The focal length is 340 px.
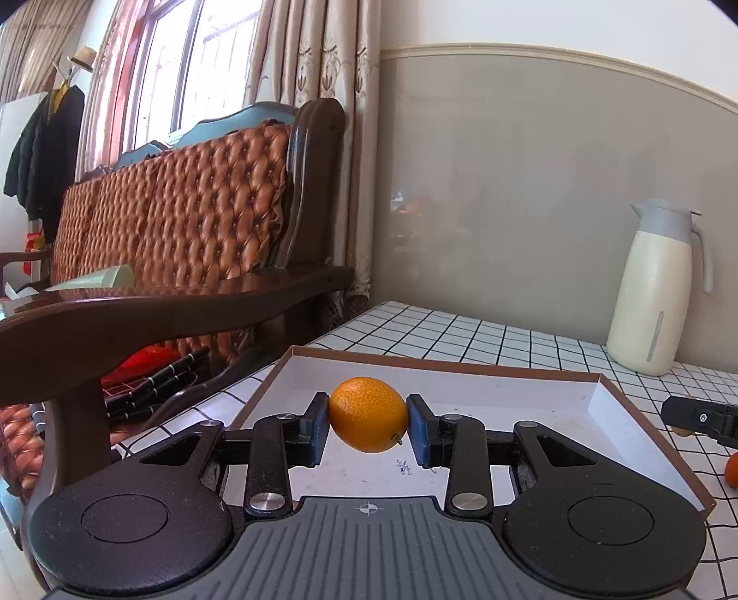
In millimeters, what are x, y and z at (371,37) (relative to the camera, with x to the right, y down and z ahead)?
(4, -583, 539)

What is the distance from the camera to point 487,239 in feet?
1.995

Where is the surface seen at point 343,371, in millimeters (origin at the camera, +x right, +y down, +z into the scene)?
(-24, 50, 324)

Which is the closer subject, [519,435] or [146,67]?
[519,435]

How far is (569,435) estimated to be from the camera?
27.5 cm

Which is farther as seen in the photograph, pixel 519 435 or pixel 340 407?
pixel 340 407

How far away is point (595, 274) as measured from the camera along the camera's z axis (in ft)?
1.732

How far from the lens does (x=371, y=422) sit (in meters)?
0.130

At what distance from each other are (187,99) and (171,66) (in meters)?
0.464

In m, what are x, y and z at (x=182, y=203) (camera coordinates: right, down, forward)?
(-0.417, -0.258, 0.661)

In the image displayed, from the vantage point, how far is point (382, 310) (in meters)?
0.620

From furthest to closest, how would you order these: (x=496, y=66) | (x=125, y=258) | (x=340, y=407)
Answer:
(x=125, y=258)
(x=496, y=66)
(x=340, y=407)

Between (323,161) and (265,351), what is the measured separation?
357 mm

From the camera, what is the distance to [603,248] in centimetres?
51.0

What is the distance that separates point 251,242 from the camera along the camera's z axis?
0.563 meters

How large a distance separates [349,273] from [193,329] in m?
0.359

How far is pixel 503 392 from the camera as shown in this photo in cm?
31.3

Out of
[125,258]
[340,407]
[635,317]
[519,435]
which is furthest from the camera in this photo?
[125,258]

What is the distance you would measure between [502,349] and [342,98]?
563 mm

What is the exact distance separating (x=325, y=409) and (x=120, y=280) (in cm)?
80.0

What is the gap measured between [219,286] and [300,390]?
0.673 ft

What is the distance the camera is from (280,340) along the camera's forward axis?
0.549 meters

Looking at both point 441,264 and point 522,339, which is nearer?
point 522,339
